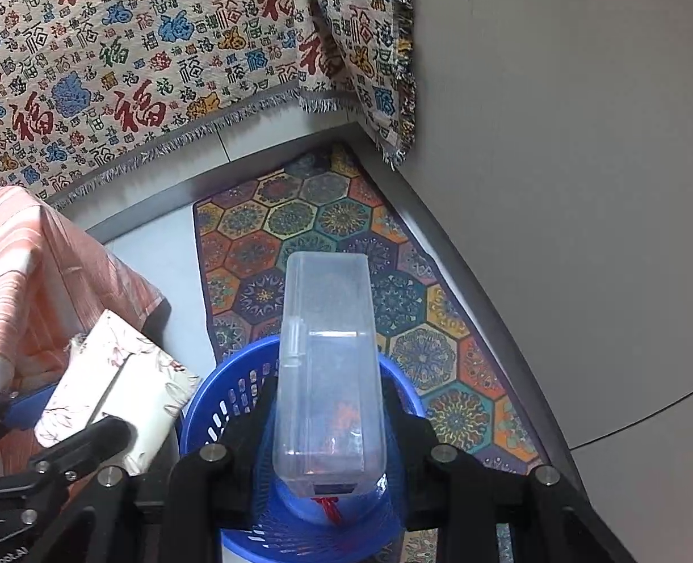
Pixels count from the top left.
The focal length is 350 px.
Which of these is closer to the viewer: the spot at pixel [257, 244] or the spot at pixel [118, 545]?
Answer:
spot at pixel [118, 545]
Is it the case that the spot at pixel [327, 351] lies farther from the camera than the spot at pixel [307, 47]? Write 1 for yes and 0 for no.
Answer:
0
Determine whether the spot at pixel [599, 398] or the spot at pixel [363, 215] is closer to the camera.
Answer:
spot at pixel [599, 398]
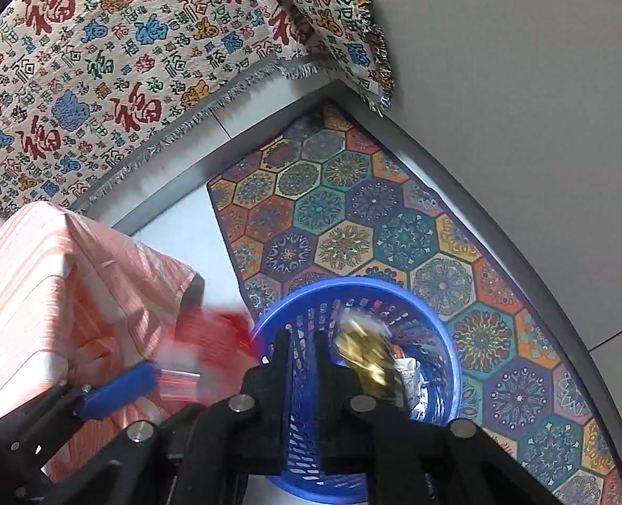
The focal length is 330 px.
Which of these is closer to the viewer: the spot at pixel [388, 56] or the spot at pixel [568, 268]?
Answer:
spot at pixel [568, 268]
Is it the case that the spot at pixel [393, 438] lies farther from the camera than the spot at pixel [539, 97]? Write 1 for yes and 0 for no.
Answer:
0
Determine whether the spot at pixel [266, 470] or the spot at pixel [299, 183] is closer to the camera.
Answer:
spot at pixel [266, 470]
